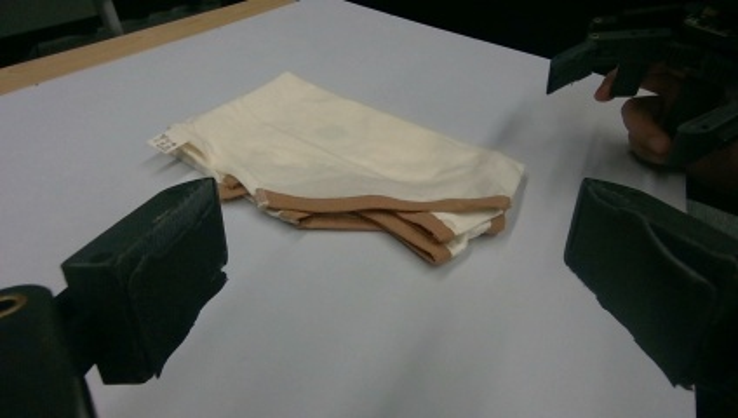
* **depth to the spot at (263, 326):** 19 centimeters.
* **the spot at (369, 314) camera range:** 20 centimeters.
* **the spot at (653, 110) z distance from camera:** 29 centimeters.
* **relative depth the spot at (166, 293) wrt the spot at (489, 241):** -17 centimeters.
